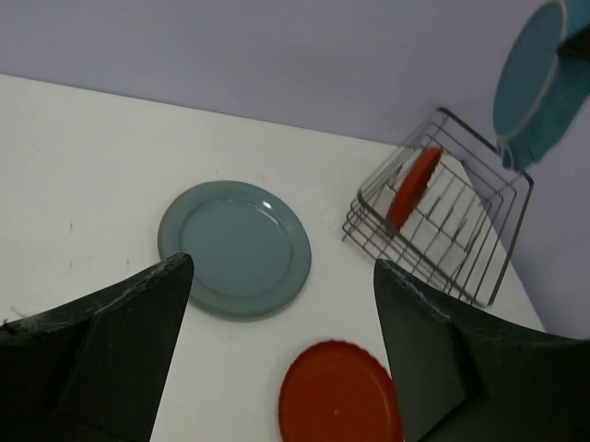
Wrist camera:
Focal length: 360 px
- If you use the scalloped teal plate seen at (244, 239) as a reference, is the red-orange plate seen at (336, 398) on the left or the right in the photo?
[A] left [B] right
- [B]
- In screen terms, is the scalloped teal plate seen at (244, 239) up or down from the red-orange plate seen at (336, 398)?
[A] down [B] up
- [B]
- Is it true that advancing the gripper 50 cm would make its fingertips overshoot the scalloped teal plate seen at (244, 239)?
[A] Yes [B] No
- [A]
